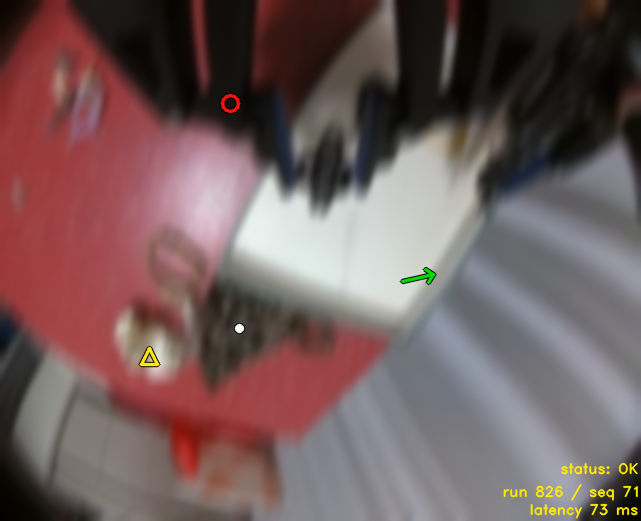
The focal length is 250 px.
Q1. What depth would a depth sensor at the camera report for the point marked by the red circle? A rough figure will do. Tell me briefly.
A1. Approximately 6 cm.

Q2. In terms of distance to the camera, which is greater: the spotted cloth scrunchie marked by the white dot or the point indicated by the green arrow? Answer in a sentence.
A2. The point indicated by the green arrow sits farther back.

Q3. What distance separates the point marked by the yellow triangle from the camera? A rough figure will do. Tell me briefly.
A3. Close to 17 cm.

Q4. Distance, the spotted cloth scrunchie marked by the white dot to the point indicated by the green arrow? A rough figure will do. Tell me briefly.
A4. roughly 21 cm

